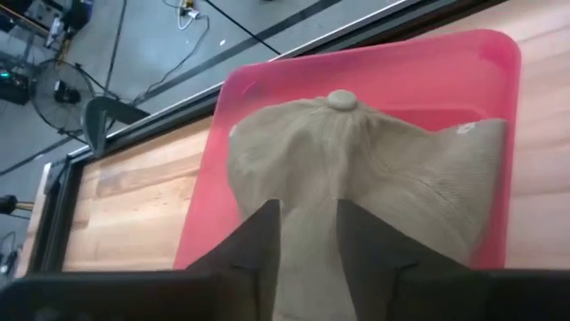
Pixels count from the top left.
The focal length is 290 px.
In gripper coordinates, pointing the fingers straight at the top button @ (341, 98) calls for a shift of 1.9 centimeters to the right and 3.4 centimeters up.
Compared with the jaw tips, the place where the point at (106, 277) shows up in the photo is lower.
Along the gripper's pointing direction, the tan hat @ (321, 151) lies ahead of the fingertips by 3.2 centimeters.
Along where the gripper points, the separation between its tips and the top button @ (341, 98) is 5.4 centimeters.
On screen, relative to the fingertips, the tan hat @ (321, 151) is higher.
